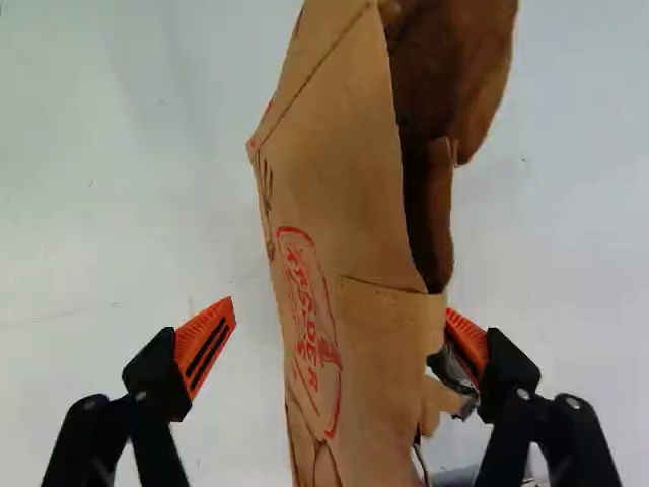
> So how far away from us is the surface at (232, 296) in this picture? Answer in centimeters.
Approx. 40.4 centimeters.
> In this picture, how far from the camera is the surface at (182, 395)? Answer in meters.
Approx. 0.117 meters.
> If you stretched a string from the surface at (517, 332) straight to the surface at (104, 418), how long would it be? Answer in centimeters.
Approx. 51.7 centimeters.
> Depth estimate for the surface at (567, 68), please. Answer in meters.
Approx. 0.325 meters.
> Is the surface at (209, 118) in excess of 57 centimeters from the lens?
No.
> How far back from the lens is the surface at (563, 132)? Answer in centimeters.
Approx. 34.3 centimeters.
